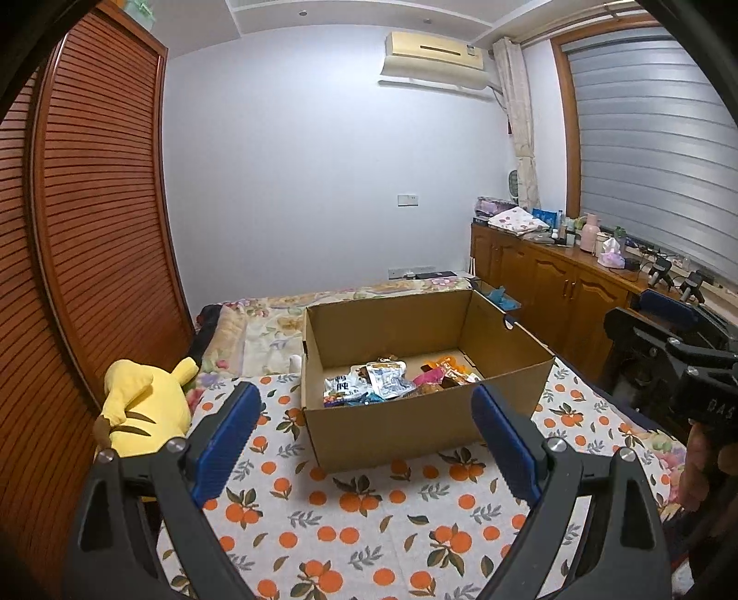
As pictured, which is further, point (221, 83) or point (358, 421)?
point (221, 83)

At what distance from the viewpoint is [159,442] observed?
391 mm

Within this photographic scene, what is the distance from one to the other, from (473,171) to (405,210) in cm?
71.4

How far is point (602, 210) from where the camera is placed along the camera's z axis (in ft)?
4.319

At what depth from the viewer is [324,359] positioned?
492 millimetres

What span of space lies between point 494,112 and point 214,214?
2478mm

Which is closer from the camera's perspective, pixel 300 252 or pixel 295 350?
pixel 295 350

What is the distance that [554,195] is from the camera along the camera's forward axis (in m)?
1.673

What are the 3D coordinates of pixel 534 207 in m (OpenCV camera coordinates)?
(1.297, -0.766, 1.825)

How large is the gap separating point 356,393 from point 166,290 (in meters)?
1.017

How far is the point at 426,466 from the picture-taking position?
0.307m

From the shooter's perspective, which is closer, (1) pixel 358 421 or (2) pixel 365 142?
(1) pixel 358 421

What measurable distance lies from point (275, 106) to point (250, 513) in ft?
7.257

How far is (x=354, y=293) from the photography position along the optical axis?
4.921 feet

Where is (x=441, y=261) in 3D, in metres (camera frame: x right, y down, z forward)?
(0.643, -0.393, 2.383)

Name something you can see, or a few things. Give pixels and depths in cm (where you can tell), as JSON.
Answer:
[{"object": "wooden cabinet", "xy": [554, 282], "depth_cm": 142.5}, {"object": "orange-print cloth", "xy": [360, 531], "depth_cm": 23.0}, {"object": "wooden louvred wardrobe", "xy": [92, 254]}, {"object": "yellow plush toy", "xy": [139, 406], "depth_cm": 44.3}, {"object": "open cardboard box", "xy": [434, 425], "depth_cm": 28.9}]

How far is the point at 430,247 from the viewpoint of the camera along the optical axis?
7.573 ft

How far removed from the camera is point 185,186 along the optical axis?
1.669 m
